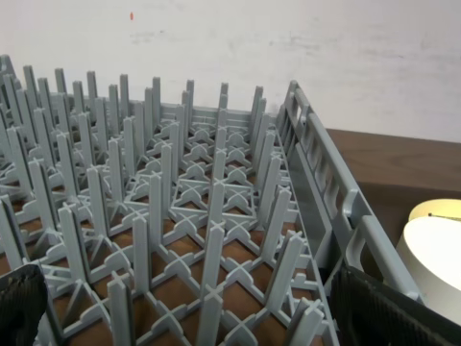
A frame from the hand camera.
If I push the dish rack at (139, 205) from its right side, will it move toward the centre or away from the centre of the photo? away from the centre
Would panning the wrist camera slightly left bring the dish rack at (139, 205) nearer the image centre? yes
